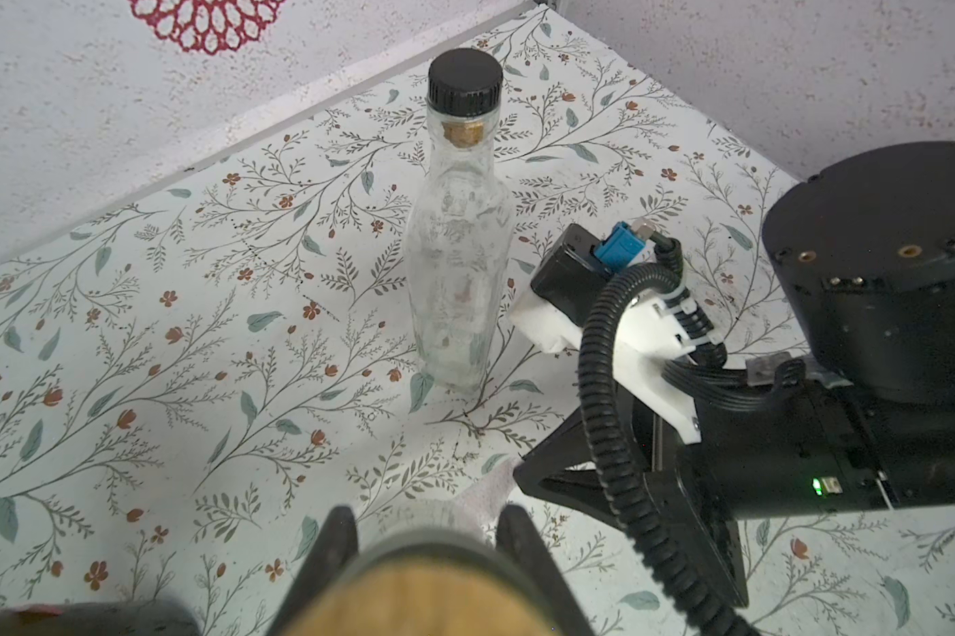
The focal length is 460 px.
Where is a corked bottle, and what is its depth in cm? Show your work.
Location: (459, 225)
Edges: (412, 211), (512, 225)
Size in pixels = sqrt((512 - 412)^2 + (225 - 211)^2) = 101 px
Real size ≈ 5.3 cm
Distance = focal length * real size / size in pixels = 460 * 5.3 / 101 = 24.1 cm
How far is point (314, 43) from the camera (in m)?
0.561
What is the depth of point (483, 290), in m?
0.265
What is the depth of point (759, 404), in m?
0.181
